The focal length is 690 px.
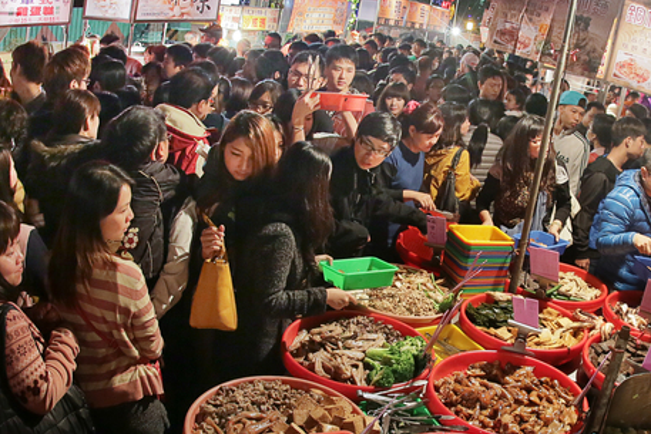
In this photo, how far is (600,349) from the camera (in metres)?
4.10

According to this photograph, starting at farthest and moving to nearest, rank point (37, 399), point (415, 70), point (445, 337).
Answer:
point (415, 70) → point (445, 337) → point (37, 399)

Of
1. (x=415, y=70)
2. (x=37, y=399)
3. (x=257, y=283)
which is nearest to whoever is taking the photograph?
(x=37, y=399)

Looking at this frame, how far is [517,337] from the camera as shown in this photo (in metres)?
3.98

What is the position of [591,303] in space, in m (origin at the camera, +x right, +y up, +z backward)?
(1.93, -0.63, -4.72)

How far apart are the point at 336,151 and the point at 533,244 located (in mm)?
1688

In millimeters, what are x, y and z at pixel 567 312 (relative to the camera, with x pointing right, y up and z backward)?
(1713, -675, -4640)

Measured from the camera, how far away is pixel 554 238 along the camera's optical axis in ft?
18.7

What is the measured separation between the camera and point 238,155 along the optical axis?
313 centimetres

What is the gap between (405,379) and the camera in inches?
140

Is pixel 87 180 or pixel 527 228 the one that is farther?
pixel 527 228

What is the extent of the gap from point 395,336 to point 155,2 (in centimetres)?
218

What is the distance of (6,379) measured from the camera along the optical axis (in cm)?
211

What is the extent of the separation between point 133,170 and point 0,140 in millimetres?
401

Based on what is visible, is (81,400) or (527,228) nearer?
(81,400)

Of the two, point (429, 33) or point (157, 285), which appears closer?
point (157, 285)

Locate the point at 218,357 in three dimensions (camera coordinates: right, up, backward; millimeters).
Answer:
(-495, -694, -3484)

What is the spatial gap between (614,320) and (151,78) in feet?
11.5

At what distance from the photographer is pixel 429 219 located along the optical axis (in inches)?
192

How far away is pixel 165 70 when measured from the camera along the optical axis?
317 cm

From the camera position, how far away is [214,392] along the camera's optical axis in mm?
3186

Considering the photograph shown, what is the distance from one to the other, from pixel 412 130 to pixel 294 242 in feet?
6.81

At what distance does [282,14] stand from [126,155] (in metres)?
1.85
